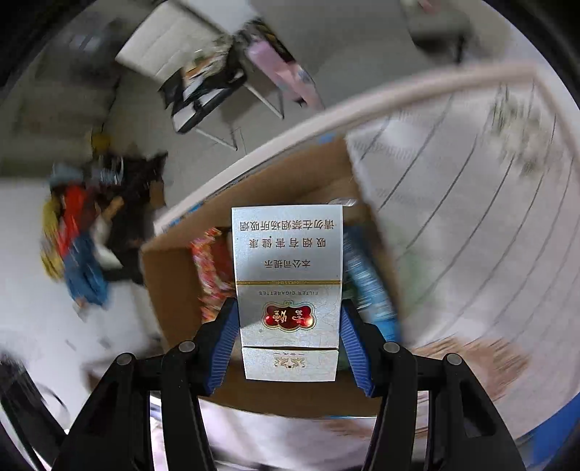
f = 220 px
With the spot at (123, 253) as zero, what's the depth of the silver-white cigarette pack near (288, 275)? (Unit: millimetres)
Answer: around -1374 millimetres
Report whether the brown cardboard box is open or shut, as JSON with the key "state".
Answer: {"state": "open"}
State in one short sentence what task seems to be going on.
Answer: The gripper seems to be moving a cigarette pack into or out of a cardboard box.
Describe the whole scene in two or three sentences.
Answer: A black two-fingered gripper holds a silver-white pack with a red emblem above a brown cardboard box that has red and blue packaged items in it. The box is on a pale surface with dark diagonal lines. Chairs and a pile of colourful items are blurred in the background.
